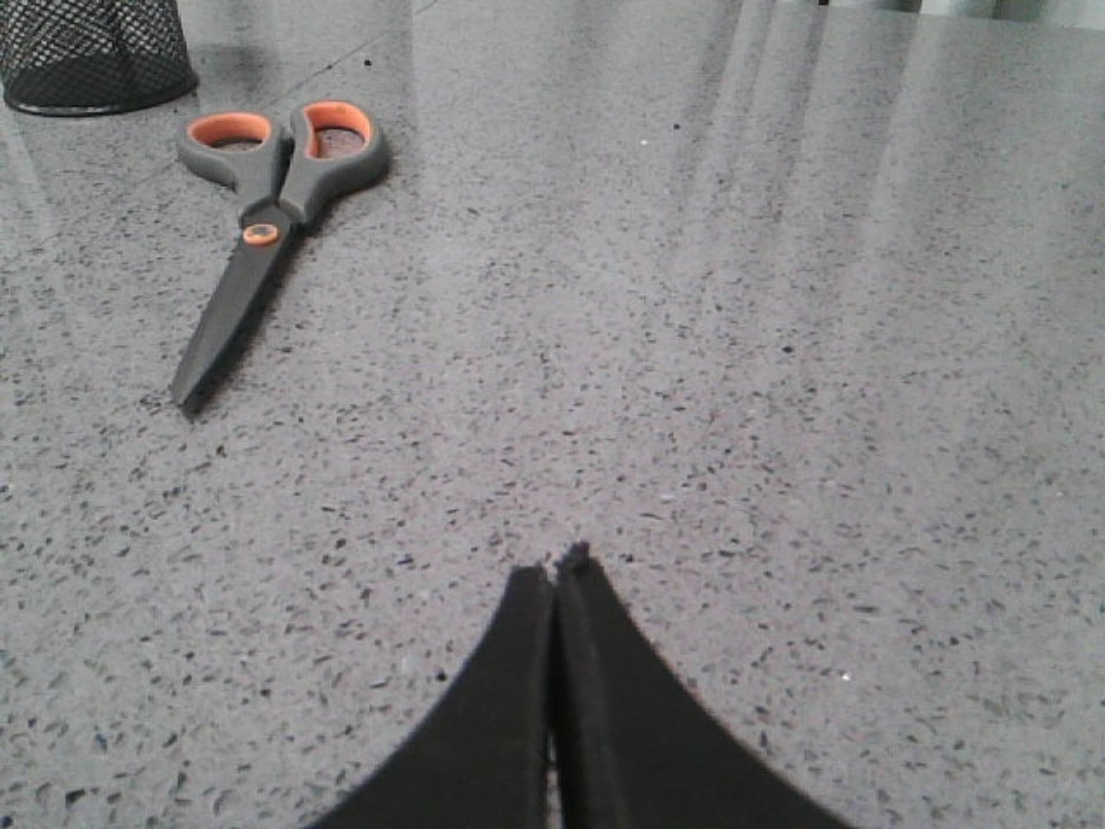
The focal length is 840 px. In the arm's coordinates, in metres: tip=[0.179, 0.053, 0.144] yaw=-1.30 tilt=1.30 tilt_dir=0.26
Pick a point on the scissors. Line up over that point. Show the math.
Scissors: pixel (263, 216)
Where the gripper would land: (565, 774)
Error right in the picture ~ -0.094 m
Error up in the picture ~ 0.188 m
Picture right, in the arm's axes = (cos(yaw), sin(yaw)) = (cos(-1.30), sin(-1.30)) = (0.267, -0.964)
Picture up, in the arm's axes = (-sin(yaw), cos(yaw)) = (0.964, 0.267)
Move = error right * picture right + error up * picture up = -0.094 * (0.267, -0.964) + 0.188 * (0.964, 0.267) = (0.156, 0.141) m
Target = tip + move = (0.179, 0.053) + (0.156, 0.141) = (0.335, 0.194) m
Distance to move = sqrt(0.156**2 + 0.141**2) = 0.210 m
Lined up before moving (within 0.02 m)? 0.210 >= 0.02, so no
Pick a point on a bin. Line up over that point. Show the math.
Bin: pixel (95, 52)
Where the gripper would land: (565, 774)
Error right in the picture ~ -0.190 m
Error up in the picture ~ 0.307 m
Picture right, in the arm's axes = (cos(yaw), sin(yaw)) = (cos(-1.30), sin(-1.30)) = (0.267, -0.964)
Picture up, in the arm's axes = (-sin(yaw), cos(yaw)) = (0.964, 0.267)
Move = error right * picture right + error up * picture up = -0.190 * (0.267, -0.964) + 0.307 * (0.964, 0.267) = (0.245, 0.265) m
Target = tip + move = (0.179, 0.053) + (0.245, 0.265) = (0.424, 0.318) m
Distance to move = sqrt(0.245**2 + 0.265**2) = 0.361 m
Lined up before moving (within 0.02 m)? 0.361 >= 0.02, so no
